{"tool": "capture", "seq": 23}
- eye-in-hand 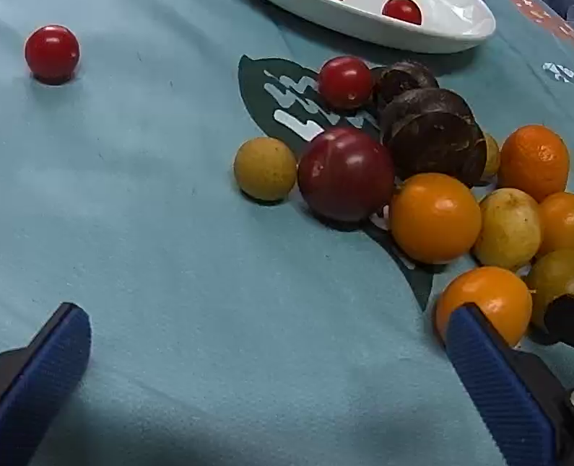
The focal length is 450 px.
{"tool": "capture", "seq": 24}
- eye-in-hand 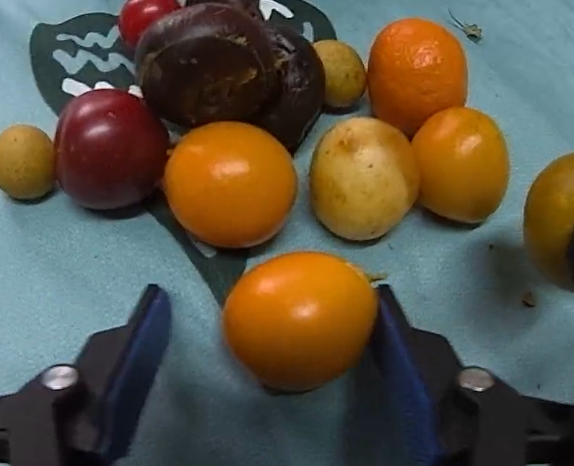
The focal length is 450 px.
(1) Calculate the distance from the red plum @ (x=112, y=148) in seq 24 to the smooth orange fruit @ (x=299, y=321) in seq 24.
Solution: 7.0cm.
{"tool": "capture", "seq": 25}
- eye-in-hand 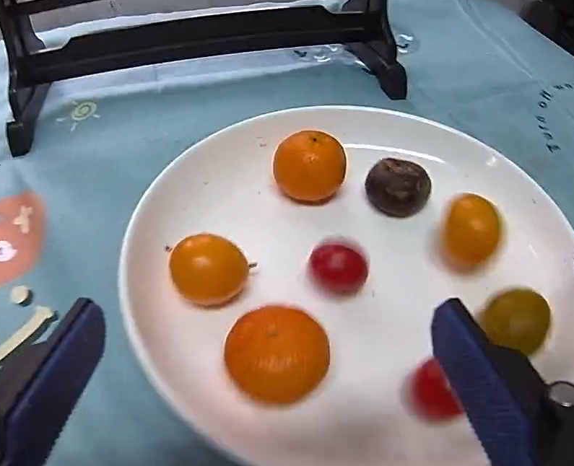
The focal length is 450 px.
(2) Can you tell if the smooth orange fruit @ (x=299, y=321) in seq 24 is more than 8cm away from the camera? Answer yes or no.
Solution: Yes.
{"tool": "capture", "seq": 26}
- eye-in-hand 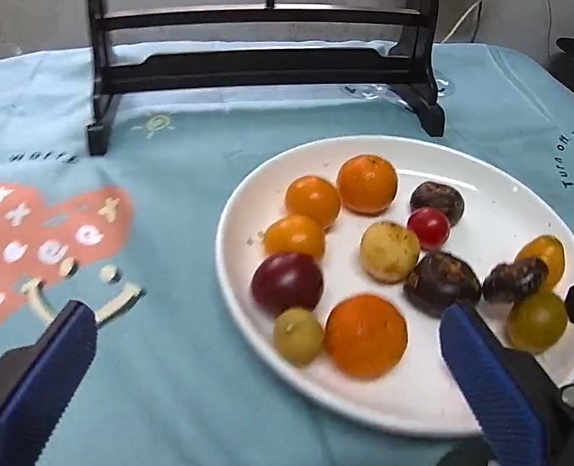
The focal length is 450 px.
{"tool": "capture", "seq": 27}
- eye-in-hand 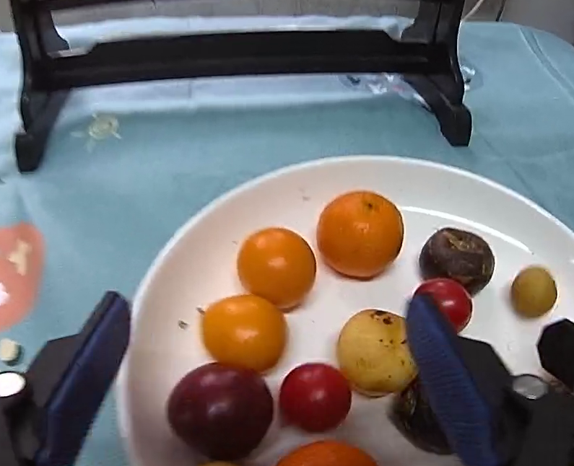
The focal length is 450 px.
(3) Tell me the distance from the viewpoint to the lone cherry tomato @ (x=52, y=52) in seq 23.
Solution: 18.3cm.
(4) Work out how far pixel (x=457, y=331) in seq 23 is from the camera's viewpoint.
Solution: 11.3cm.
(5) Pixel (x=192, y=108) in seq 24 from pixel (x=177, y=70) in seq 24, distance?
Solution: 1.4cm.
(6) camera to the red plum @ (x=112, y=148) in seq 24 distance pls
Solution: 11.7cm.
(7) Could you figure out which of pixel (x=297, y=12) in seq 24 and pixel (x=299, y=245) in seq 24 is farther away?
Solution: Pixel (x=297, y=12) in seq 24.
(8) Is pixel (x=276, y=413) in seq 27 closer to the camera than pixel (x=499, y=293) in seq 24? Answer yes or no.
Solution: No.
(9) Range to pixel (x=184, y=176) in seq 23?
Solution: 18.0cm.
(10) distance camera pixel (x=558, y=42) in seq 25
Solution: 99.3cm.
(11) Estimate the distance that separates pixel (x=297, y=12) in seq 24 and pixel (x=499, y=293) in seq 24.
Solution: 16.4cm.
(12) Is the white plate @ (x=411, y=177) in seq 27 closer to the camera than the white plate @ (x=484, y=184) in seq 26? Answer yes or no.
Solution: Yes.
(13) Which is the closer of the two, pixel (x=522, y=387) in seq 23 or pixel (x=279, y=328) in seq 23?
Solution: Pixel (x=522, y=387) in seq 23.
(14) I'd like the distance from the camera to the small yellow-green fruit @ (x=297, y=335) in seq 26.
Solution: 21.4cm.
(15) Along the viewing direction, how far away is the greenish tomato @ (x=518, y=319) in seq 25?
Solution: 18.5cm.
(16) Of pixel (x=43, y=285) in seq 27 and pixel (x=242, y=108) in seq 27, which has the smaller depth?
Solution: Pixel (x=43, y=285) in seq 27.
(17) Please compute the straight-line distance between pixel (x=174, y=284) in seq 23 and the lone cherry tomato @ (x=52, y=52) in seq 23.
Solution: 13.4cm.
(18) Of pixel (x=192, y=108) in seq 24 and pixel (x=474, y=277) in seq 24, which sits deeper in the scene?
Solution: Pixel (x=474, y=277) in seq 24.
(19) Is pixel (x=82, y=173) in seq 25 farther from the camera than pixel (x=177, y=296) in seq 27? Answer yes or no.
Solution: Yes.
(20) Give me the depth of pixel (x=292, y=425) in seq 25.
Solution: 18.2cm.
